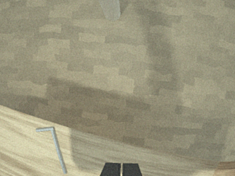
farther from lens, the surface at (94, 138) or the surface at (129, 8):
The surface at (129, 8).
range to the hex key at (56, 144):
21 centimeters.
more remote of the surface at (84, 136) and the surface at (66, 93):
The surface at (66, 93).
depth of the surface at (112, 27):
101 centimeters.
